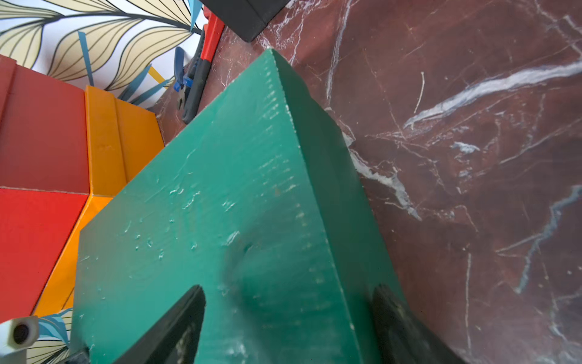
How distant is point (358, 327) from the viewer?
0.079 metres

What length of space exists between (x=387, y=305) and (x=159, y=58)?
0.558 metres

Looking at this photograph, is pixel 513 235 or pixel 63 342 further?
pixel 63 342

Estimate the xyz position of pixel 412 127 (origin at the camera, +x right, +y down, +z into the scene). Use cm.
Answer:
(10.8, -4.1, 17.4)

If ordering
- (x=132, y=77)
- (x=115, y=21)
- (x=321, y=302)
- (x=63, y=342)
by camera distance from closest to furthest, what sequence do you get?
(x=321, y=302), (x=115, y=21), (x=132, y=77), (x=63, y=342)

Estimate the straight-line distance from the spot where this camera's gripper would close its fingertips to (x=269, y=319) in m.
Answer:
0.013

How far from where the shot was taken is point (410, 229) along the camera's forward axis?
165mm

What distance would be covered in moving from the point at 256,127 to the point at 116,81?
20.90 inches

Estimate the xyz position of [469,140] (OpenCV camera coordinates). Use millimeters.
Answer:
(137, -27, 152)

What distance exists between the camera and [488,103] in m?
0.149

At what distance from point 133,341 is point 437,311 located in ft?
0.760

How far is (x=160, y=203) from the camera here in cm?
16.1

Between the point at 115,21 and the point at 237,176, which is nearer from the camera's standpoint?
the point at 237,176

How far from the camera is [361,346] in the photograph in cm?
7.6

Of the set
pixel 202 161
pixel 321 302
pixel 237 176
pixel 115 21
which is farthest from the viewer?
pixel 115 21

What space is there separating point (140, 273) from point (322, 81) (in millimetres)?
245

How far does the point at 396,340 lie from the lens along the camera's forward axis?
76mm

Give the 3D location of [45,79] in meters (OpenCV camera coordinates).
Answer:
(-0.395, -0.152, 0.334)

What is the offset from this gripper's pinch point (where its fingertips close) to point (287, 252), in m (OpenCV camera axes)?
(0.000, -0.019, -0.001)

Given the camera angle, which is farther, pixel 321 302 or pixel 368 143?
pixel 368 143

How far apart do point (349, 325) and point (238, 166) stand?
8.8 cm

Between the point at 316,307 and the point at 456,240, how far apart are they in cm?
12.8

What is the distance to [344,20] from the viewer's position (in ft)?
0.742

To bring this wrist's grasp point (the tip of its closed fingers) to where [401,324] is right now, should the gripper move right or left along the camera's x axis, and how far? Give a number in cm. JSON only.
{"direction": "right", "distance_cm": 4.0}

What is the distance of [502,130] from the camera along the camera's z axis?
0.143 meters

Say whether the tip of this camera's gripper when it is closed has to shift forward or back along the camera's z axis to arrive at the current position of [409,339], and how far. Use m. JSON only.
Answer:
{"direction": "back", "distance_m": 0.028}

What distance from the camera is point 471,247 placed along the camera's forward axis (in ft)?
0.469
